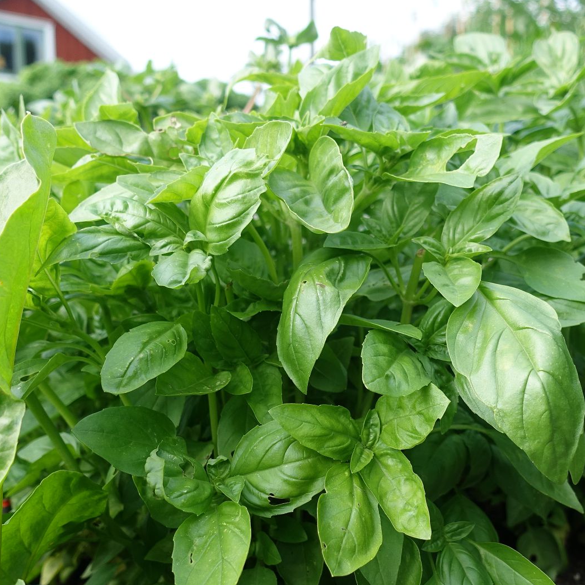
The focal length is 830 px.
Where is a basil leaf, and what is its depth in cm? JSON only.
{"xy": [518, 372], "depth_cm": 41.4}
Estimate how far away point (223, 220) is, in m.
0.432
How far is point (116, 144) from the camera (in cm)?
53.4
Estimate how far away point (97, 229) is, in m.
0.467
